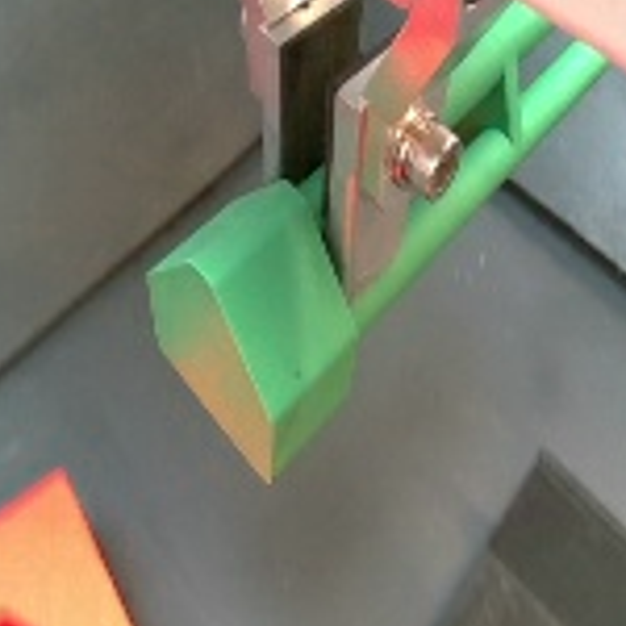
**Question:** Estimate the camera's range to point 43,536. I need it in centimetres. Number only.
**Answer:** 22.8

**Question:** Estimate the camera's range to point 398,369. I need it in centimetres. Number only.
**Answer:** 33.0

**Question:** Estimate the camera's range to point 164,10. I need it in centimetres. Number only.
**Answer:** 34.4

